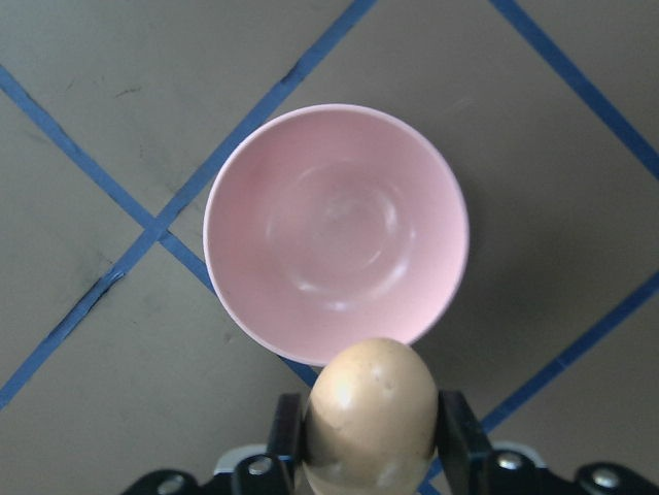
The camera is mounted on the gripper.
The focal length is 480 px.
Could you estimate how far the egg at (x=371, y=401) is from the camera? Measure in mm. A rough figure will do.
134
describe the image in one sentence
A black gripper holds a tan egg-shaped object by the rim of an empty pink bowl, above a grey surface marked with crossing blue tape lines.
Looking at this photo, what's the depth of the spot at pixel (x=446, y=465)? Measure in mm. A rough figure will do.
120
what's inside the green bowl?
The bowl is pink, not green, and it looks empty.
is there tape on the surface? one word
Yes
